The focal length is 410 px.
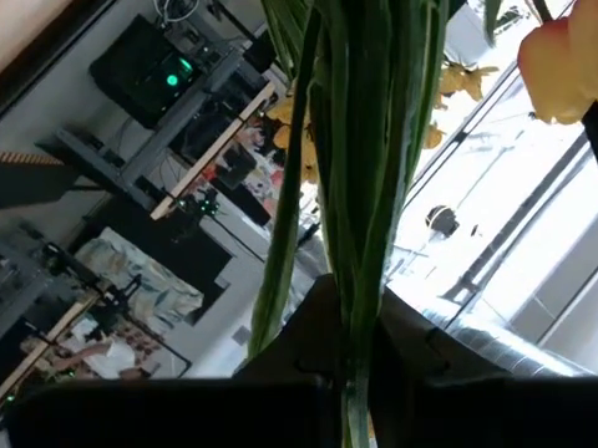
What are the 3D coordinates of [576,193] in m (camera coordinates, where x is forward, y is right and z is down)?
(3.100, 2.192, -0.241)

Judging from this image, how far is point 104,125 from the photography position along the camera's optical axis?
125.41 inches

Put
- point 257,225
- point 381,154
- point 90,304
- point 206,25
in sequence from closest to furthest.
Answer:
point 381,154
point 206,25
point 90,304
point 257,225

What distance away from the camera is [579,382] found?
0.114ft

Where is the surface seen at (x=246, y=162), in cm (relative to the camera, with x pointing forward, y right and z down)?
(351.3, -45.7, -53.5)

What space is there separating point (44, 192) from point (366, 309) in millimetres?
3767

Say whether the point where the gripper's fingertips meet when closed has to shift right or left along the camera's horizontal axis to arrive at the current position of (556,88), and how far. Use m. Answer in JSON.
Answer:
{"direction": "right", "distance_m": 0.112}

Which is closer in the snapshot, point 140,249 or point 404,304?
point 404,304

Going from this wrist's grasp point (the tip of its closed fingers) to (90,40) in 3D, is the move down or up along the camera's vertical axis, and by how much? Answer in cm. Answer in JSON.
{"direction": "up", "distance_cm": 101.6}

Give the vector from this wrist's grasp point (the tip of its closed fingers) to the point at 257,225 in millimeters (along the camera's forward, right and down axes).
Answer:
(3640, -397, -1)

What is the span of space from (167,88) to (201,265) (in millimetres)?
1823

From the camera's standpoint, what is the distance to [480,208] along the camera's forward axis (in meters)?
3.337

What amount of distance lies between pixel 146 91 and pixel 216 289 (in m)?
2.072

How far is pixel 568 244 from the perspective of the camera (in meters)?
2.923

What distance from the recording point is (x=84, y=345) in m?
3.532

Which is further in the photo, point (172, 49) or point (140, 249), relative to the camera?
point (140, 249)

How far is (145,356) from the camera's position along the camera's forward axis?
3.882m

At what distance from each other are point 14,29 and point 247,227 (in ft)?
11.207

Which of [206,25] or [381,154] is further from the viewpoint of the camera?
[206,25]

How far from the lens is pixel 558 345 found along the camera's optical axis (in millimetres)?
2569

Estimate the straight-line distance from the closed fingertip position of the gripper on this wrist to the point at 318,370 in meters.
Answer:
0.050

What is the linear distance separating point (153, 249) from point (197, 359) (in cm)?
118.7

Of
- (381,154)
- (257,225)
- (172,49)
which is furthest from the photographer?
(257,225)

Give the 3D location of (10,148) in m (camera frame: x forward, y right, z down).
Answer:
(2.336, -1.660, -0.434)

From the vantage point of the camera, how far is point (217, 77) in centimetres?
276.0

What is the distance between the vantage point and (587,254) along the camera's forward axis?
111.81 inches

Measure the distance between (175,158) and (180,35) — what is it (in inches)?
34.05
